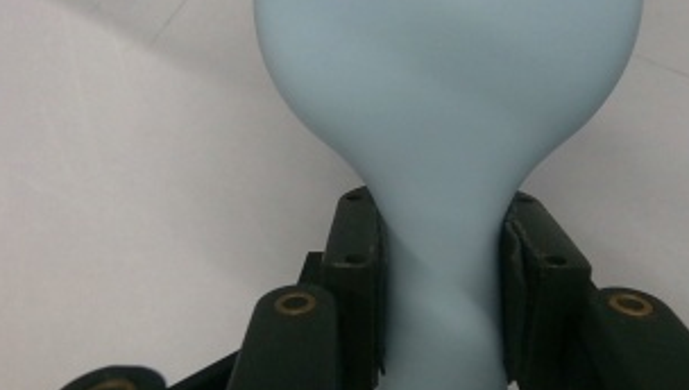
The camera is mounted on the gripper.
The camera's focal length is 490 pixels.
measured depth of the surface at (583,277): 7.0cm
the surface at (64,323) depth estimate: 16.3cm
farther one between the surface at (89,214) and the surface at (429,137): the surface at (89,214)
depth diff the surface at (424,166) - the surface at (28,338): -7.6cm
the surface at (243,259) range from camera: 16.2cm
